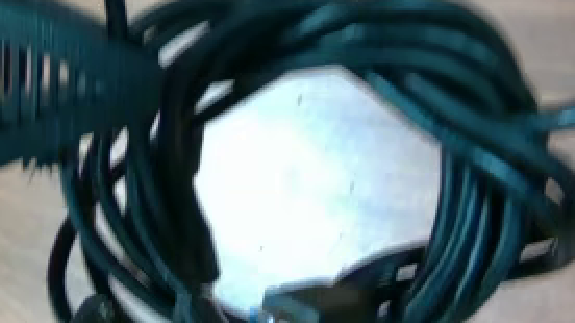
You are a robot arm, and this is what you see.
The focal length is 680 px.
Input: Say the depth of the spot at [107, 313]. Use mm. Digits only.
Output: 85
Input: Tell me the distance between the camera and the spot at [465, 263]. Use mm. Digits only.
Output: 159
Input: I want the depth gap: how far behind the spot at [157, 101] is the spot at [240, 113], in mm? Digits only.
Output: 374
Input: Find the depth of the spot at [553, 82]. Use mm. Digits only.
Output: 447
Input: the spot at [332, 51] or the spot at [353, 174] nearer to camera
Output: spot at [332, 51]
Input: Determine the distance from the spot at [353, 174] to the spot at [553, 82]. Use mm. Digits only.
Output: 135
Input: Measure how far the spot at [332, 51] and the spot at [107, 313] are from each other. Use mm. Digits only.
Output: 99
